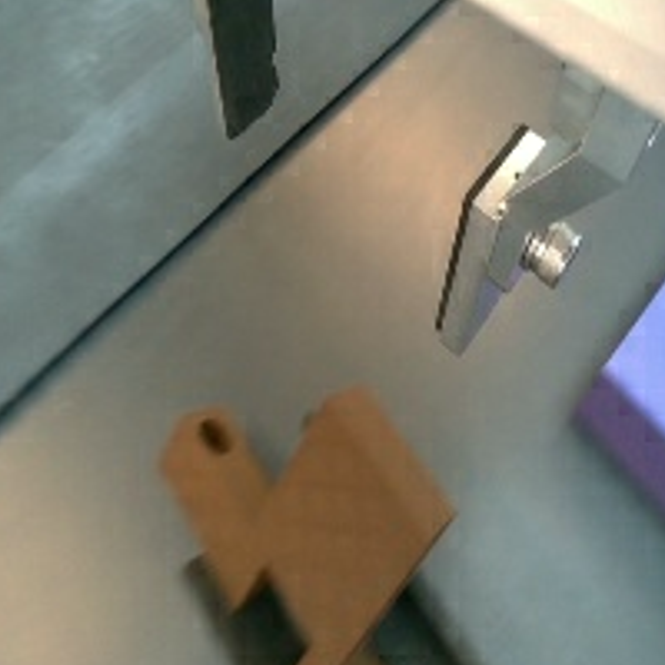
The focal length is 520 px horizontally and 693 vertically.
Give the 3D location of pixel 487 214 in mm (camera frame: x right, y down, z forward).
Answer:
(32, -19, 109)

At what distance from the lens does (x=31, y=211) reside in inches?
12.48

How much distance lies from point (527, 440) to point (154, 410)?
0.736 ft

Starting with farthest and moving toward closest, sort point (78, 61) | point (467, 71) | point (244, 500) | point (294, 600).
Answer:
1. point (467, 71)
2. point (78, 61)
3. point (244, 500)
4. point (294, 600)

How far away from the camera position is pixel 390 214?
0.360m

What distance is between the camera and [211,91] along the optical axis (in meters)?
0.352

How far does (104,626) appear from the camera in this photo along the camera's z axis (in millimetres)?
283

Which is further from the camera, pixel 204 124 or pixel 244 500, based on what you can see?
pixel 204 124

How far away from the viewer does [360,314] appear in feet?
1.103

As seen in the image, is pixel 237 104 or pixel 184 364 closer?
pixel 237 104

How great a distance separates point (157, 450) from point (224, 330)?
7.0cm

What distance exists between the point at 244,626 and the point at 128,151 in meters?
0.233

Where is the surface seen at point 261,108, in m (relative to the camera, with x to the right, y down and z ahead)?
(-0.023, -0.053, 0.162)

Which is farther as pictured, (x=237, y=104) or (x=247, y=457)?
(x=247, y=457)

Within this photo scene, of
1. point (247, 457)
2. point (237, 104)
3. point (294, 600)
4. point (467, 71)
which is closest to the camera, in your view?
point (237, 104)

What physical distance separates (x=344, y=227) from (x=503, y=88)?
15.2 cm

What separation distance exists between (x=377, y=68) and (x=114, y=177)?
20.9cm

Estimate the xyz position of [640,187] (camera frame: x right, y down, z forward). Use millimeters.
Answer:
(209, -74, 355)

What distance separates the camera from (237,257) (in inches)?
14.02

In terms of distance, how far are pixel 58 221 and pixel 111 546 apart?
0.513 ft

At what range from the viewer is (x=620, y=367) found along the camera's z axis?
258 millimetres

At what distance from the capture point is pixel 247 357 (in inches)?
13.02

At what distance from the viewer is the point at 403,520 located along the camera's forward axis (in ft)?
0.667
